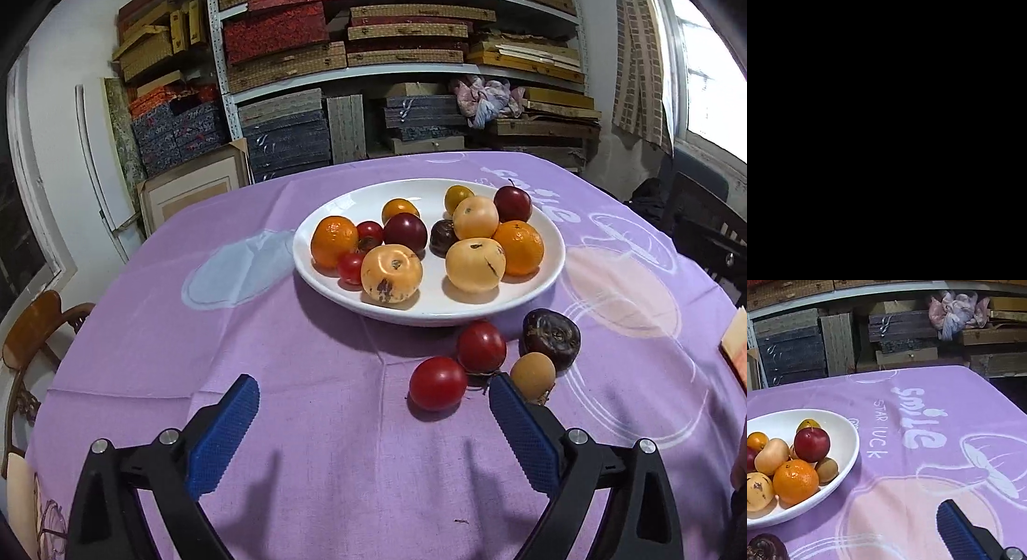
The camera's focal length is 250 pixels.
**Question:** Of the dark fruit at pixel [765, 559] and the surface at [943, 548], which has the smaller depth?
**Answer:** That's the dark fruit at pixel [765, 559].

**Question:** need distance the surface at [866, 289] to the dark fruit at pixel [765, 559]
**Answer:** The distance is about 130.5 centimetres.

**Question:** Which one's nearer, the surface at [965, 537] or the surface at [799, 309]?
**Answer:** That's the surface at [965, 537].

